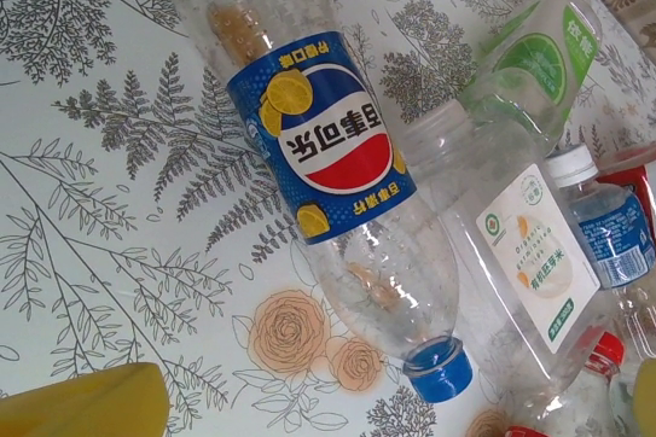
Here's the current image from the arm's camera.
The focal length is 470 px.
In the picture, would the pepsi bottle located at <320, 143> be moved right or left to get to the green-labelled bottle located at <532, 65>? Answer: right
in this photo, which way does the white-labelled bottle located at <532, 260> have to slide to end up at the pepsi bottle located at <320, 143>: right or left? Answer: left
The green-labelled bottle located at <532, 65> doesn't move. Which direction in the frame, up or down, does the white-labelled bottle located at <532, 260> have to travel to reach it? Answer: up
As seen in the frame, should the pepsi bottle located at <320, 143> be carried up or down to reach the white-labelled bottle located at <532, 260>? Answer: down
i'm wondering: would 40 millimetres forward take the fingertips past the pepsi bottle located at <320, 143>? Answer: no
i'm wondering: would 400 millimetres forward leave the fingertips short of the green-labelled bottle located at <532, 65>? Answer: no
